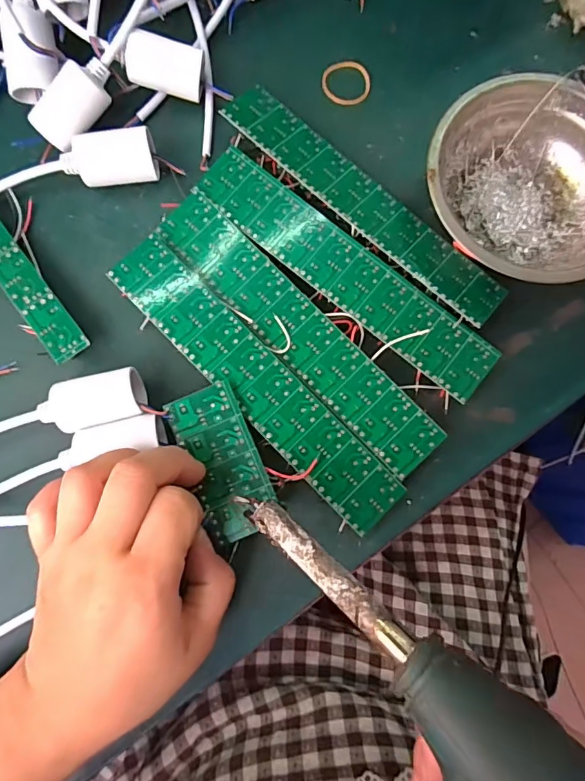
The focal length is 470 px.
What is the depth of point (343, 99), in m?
0.31
